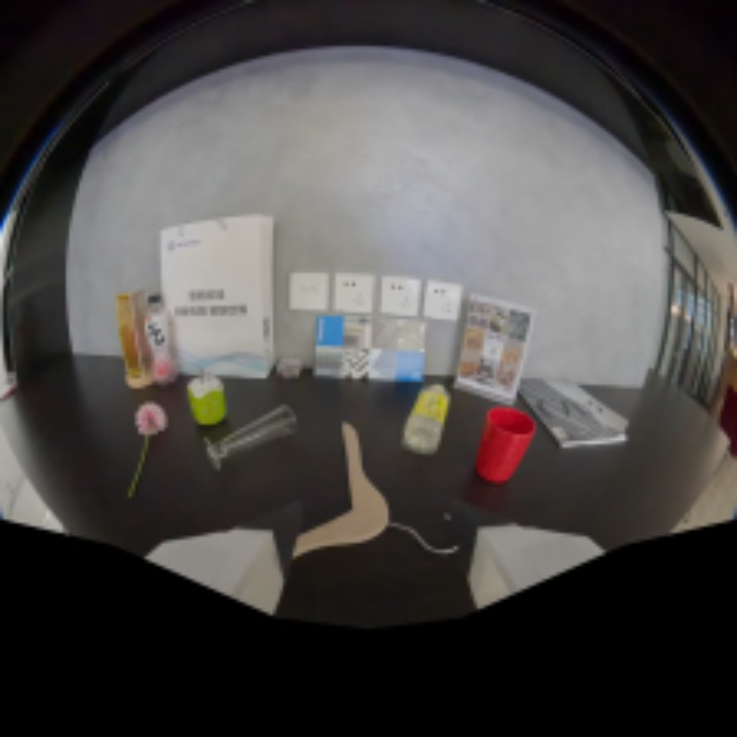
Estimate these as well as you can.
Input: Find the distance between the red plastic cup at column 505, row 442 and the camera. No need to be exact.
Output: roughly 13 inches
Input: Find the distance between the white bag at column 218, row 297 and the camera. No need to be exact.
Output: roughly 21 inches
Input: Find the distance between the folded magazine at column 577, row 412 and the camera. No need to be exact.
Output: roughly 21 inches
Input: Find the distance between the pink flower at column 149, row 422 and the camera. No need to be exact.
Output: roughly 15 inches
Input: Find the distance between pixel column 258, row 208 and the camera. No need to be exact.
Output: roughly 21 inches
